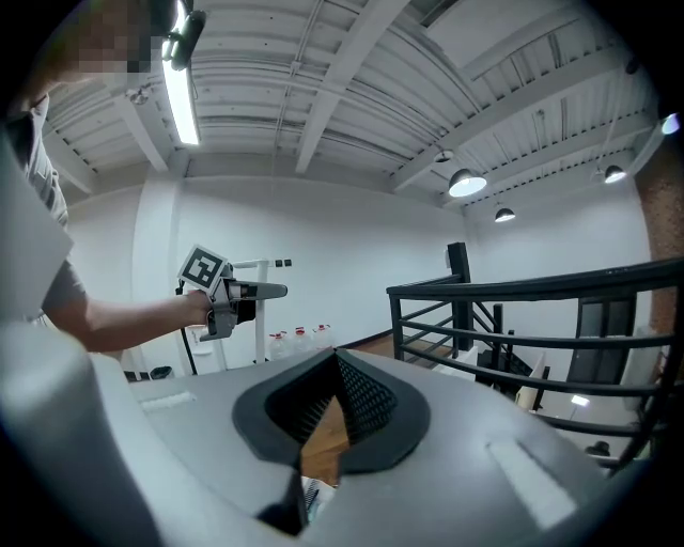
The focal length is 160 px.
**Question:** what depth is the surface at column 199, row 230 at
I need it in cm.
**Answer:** 159.2

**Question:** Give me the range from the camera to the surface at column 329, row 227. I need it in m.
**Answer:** 2.325

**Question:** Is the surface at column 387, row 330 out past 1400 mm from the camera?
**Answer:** Yes.

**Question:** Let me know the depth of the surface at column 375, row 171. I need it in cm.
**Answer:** 270.7

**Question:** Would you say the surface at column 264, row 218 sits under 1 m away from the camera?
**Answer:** No.

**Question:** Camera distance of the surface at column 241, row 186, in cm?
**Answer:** 182.1

